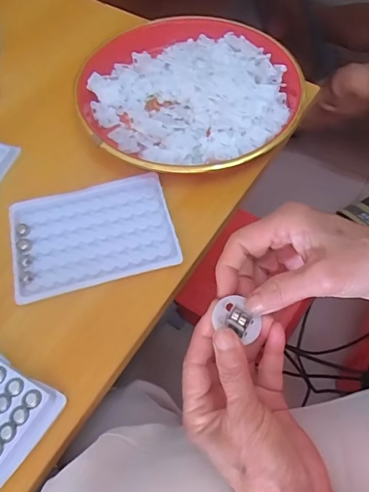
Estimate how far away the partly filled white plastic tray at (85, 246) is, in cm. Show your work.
Endpoints: (12, 257), (170, 216)
Physical span ≈ 13.5 cm
Apparent span = √((170 − 12)² + (257 − 216)²) = 163 px
Focal length ≈ 420 px
Depth = focal length × physical span / apparent span = 420 × 13.5 / 163 = 34.8 cm
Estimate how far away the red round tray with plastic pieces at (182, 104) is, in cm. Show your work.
Endpoints: (76, 91), (317, 91)
Physical span ≈ 24.1 cm
Apparent span = 317 − 76 = 241 px
Depth = focal length × physical span / apparent span = 420 × 24.1 / 241 = 42.0 cm
